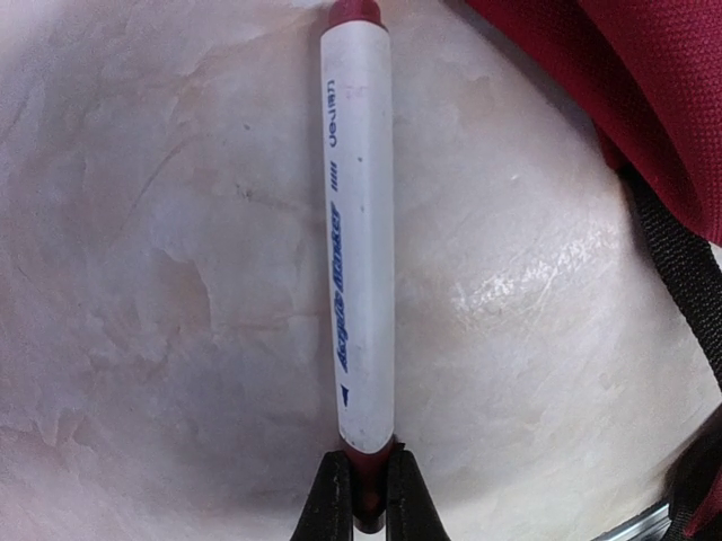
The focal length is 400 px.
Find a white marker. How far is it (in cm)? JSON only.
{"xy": [357, 44], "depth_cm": 6.1}
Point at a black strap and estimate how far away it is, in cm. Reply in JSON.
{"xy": [683, 258], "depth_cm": 7.0}
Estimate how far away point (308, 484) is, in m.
0.096
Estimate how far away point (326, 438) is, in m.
0.092
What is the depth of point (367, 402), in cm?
7.8
